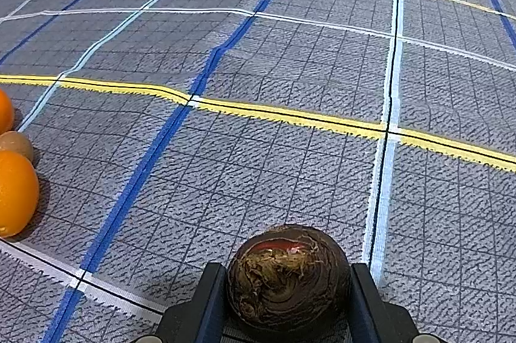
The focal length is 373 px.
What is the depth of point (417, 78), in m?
0.205
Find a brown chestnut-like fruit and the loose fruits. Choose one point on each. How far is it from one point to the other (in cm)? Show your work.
Brown chestnut-like fruit: pixel (288, 281), depth: about 10.1 cm
Loose fruits: pixel (3, 192), depth: about 12.1 cm
Difference in the image plane: about 11.8 cm
Depth difference = 12.1 - 10.1 = 2.0 cm
Straight-line distance = sqrt(difference in the image plane^2 + depth difference^2) = sqrt(11.8^2 + 2.0^2) = 12.0 cm
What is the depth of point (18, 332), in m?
0.109
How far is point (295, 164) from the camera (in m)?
0.162
